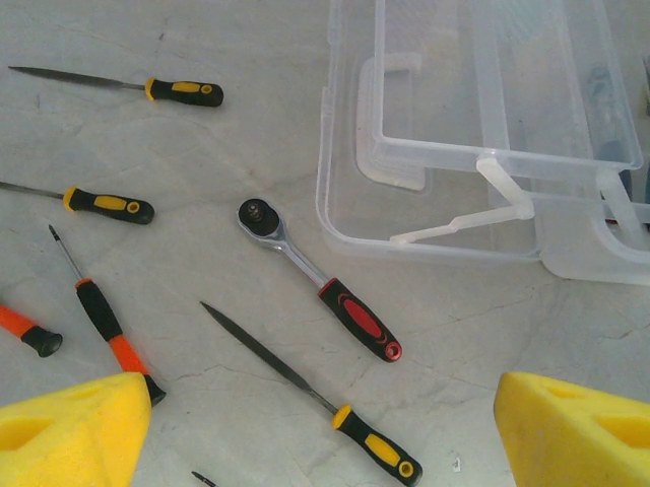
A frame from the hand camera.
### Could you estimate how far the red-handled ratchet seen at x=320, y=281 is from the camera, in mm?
277 millimeters

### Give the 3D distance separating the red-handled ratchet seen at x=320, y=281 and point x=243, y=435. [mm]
109 millimeters

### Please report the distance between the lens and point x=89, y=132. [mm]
306 millimeters

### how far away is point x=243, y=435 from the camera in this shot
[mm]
244 millimeters

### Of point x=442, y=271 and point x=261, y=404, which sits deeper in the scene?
point x=442, y=271

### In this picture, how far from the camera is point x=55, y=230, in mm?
277 millimeters

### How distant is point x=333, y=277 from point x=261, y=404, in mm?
93 millimeters

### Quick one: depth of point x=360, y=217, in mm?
301 millimeters

